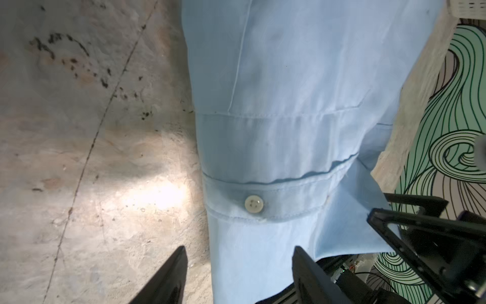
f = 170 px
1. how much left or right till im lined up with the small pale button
Right: 1.0cm.
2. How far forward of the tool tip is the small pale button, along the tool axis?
2.6cm.
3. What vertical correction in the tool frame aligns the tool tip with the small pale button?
Up: 1.0cm.
